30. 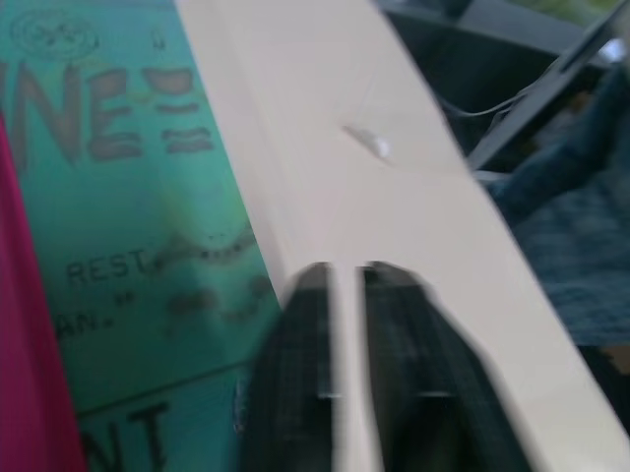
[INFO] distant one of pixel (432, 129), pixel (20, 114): Pixel (432, 129).
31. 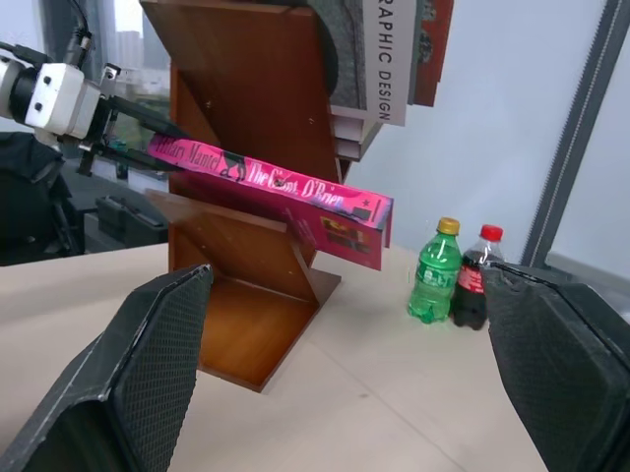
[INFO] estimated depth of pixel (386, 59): 14 in.
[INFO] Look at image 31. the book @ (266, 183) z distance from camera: 14 in.
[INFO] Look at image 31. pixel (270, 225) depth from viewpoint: 15 in.
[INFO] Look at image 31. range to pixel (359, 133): 17 in.
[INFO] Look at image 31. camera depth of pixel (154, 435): 3 in.
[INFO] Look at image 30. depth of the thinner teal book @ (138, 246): 4 in.
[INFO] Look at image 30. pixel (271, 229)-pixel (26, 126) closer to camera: Pixel (26, 126).
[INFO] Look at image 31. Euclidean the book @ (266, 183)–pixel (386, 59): 6 in.
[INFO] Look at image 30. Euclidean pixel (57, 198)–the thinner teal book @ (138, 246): 1 in.
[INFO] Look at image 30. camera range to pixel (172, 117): 5 in.
